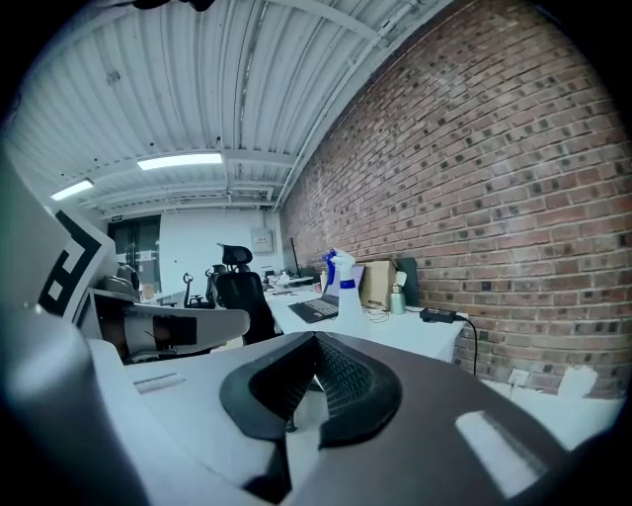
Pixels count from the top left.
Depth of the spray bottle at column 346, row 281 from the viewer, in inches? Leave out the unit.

11.6

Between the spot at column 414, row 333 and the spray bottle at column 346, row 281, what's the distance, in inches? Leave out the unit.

14.1

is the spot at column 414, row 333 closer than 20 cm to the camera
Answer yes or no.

no

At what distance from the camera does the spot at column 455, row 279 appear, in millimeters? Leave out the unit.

545

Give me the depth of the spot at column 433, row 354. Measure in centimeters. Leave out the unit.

29.0

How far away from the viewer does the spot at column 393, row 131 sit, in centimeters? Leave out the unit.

73.3

